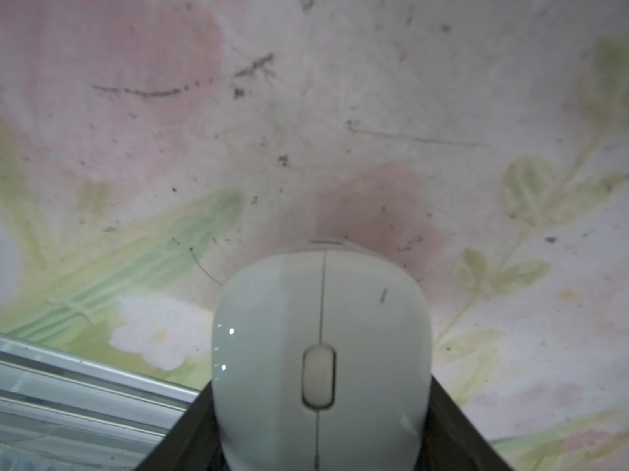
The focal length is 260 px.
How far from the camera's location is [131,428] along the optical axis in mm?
153

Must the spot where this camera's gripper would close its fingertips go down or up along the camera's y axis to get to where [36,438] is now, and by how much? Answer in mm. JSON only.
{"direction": "down", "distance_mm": 53}

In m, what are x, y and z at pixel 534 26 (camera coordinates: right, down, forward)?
(0.055, -0.049, 0.063)

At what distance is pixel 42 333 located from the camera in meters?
0.114

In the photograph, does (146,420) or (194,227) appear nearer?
(194,227)

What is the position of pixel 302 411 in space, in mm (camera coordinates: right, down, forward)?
(-3, 38, 63)

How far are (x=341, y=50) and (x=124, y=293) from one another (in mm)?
110

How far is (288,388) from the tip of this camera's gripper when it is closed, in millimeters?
38

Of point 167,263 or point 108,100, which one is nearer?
point 108,100

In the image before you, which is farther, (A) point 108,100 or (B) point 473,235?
(B) point 473,235

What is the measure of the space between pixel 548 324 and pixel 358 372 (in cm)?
11.3

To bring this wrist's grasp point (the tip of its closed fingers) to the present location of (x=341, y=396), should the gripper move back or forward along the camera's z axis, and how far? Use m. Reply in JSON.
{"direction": "back", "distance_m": 0.034}

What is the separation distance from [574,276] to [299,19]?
0.437 ft

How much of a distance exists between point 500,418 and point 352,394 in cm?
15.9

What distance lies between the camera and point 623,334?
0.124 meters

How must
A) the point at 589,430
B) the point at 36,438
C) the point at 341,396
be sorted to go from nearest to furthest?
the point at 341,396 → the point at 36,438 → the point at 589,430

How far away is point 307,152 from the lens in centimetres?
7.8

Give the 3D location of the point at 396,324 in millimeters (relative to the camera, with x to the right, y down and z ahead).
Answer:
(19, 19, 61)

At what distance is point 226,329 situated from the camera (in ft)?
0.208

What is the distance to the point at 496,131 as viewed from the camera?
0.250ft

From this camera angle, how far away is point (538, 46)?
0.066 meters

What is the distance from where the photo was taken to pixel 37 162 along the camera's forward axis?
7.9 cm

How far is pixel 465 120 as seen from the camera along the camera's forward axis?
2.93 inches

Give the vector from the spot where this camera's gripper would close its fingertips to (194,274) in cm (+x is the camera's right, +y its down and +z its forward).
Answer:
(-4.7, -3.5, 0.4)

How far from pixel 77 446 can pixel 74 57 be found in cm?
18.7

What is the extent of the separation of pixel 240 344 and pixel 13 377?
0.471 ft

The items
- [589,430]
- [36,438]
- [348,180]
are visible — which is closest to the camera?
[348,180]
